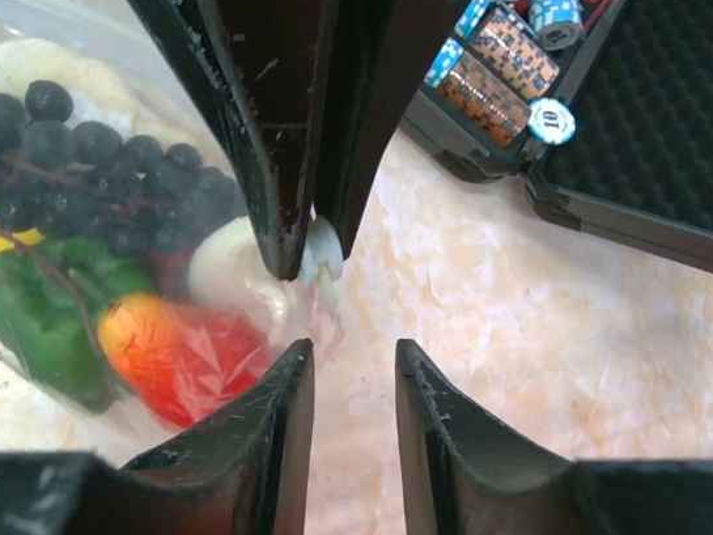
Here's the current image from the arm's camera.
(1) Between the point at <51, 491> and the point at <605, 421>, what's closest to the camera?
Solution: The point at <51, 491>.
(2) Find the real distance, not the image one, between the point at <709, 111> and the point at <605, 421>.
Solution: Approximately 10.4 inches.
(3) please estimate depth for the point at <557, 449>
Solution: Approximately 17.6 inches.
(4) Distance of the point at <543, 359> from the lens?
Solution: Approximately 18.0 inches.
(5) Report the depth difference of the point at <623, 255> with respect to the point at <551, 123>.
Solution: Approximately 3.3 inches.
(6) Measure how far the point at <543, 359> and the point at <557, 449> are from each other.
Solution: Approximately 2.8 inches.
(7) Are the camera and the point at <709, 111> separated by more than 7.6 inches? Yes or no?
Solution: Yes.
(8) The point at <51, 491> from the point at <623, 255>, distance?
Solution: Approximately 21.6 inches.
